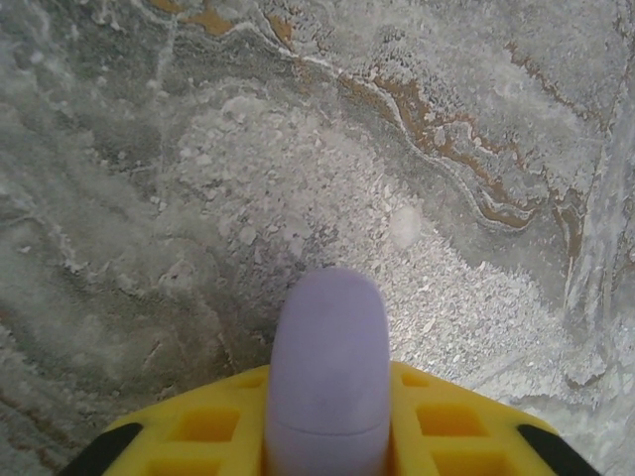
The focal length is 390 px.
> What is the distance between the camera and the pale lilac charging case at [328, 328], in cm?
6.1
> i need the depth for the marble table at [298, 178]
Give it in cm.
9.3
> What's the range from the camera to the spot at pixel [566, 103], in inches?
5.8
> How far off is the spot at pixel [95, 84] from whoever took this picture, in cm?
7.0
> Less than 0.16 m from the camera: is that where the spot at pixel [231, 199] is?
yes
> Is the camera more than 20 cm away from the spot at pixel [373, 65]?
no
